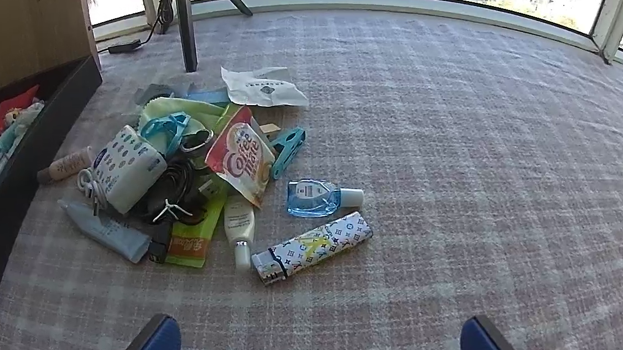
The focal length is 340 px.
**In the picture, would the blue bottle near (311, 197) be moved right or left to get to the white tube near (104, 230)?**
left

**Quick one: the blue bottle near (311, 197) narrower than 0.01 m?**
no

